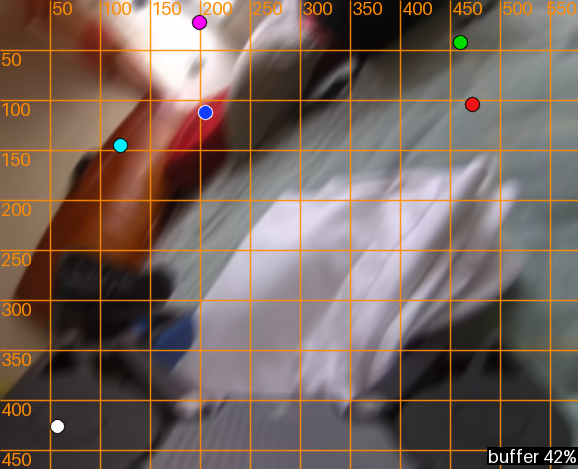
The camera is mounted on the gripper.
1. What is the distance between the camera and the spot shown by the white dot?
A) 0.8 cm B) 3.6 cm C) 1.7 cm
B) 3.6 cm
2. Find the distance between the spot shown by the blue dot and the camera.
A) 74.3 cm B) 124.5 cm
B) 124.5 cm
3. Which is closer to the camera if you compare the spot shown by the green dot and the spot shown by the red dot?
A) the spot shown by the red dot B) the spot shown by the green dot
A) the spot shown by the red dot
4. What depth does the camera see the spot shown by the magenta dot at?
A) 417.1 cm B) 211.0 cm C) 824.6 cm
B) 211.0 cm
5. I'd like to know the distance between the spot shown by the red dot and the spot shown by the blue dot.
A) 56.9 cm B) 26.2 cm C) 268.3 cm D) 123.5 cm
D) 123.5 cm
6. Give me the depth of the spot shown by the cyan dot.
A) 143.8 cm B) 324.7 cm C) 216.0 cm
A) 143.8 cm
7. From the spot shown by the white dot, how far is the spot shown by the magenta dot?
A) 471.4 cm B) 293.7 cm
B) 293.7 cm
